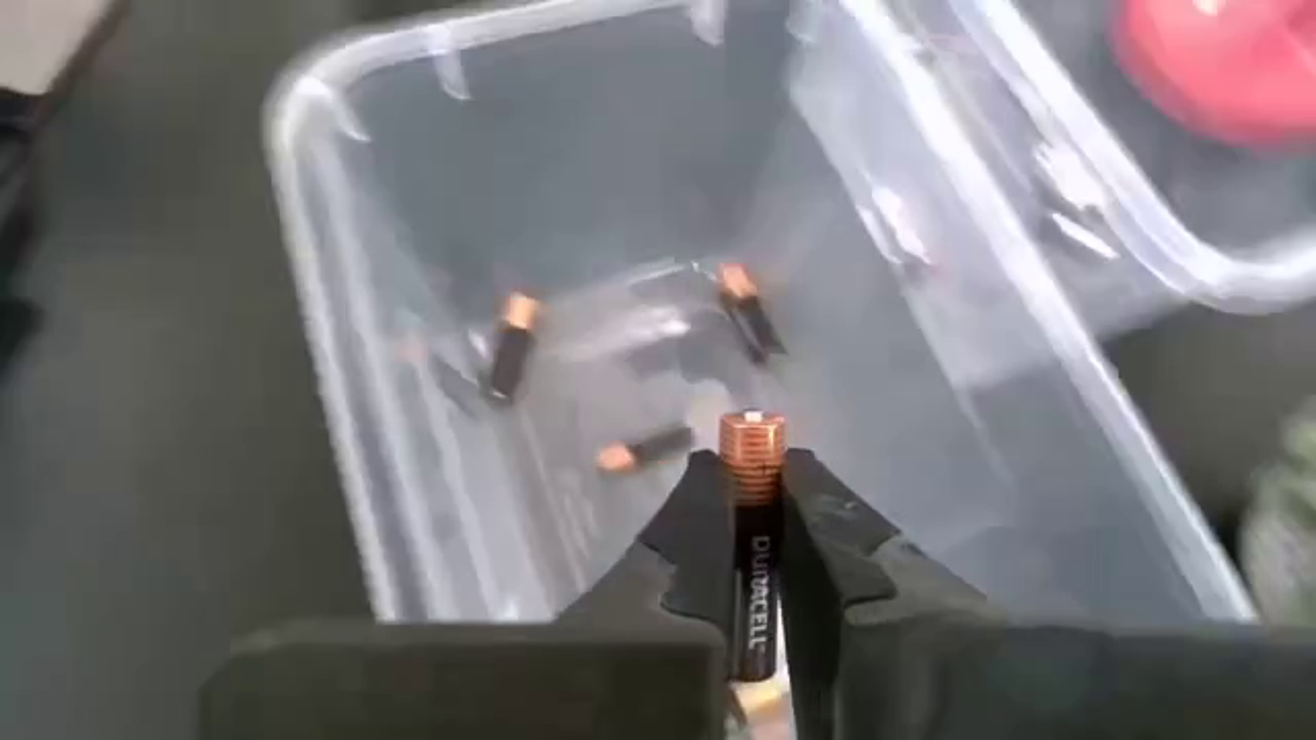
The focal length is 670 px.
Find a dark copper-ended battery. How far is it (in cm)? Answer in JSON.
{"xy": [515, 340], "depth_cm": 31.9}
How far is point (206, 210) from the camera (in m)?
0.33
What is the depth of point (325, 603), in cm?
27.6
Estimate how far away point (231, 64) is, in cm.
36.5
